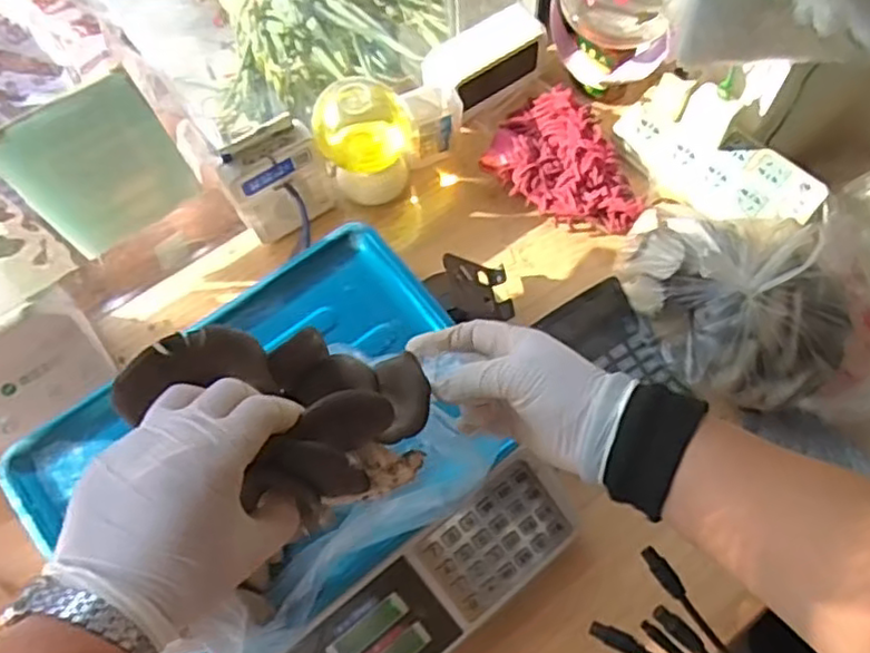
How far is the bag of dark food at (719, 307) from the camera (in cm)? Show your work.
Opposite edges: (629, 303), (847, 303)
True size ≈ 20.0 cm
Size in pixels = 847 − 629 = 218 px
Focal length ≈ 720 px
Depth = focal length × true size / size in pixels = 720 × 20.0 / 218 = 66.1 cm
